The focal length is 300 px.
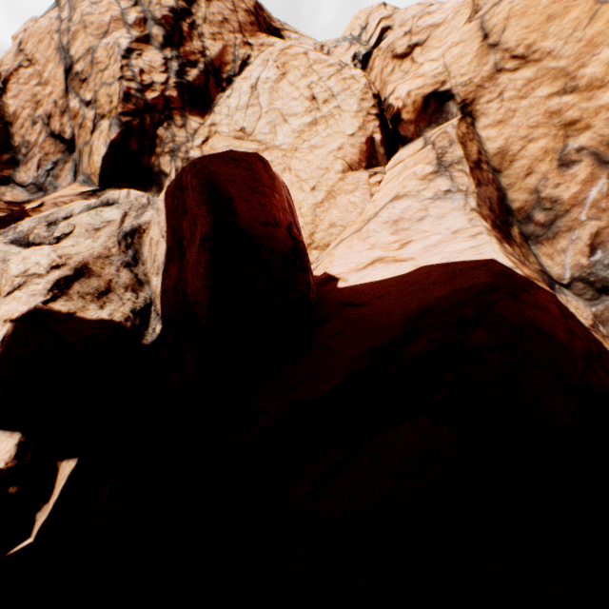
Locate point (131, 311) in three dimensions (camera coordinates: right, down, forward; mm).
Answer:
(-3498, 145, 6168)

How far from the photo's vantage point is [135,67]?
16109 millimetres

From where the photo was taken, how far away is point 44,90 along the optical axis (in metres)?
18.3

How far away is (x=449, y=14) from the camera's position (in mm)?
16672

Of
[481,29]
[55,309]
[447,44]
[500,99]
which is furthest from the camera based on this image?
[447,44]

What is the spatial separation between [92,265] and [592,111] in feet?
55.9

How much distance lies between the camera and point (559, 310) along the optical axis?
16.4ft

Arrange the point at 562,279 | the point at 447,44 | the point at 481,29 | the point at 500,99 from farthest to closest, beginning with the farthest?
the point at 447,44
the point at 481,29
the point at 500,99
the point at 562,279

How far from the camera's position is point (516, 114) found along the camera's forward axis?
41.1 feet

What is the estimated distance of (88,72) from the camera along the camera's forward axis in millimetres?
16766

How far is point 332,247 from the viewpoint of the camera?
1109cm

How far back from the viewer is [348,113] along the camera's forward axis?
54.5ft

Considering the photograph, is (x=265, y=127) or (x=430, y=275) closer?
(x=430, y=275)

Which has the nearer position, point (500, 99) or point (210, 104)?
point (500, 99)

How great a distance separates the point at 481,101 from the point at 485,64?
182 centimetres

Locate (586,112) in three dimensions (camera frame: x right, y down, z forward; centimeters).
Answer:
(1053, -715, 1136)

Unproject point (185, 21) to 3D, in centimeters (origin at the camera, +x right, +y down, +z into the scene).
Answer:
(-709, -1681, 1808)

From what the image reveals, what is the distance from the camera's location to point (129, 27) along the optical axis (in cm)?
1711

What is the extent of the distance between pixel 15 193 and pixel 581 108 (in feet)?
90.8

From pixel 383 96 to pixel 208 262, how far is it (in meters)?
20.1

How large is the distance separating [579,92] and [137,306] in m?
16.9

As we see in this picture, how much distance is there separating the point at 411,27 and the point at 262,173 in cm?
2080

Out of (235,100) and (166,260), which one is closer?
(166,260)
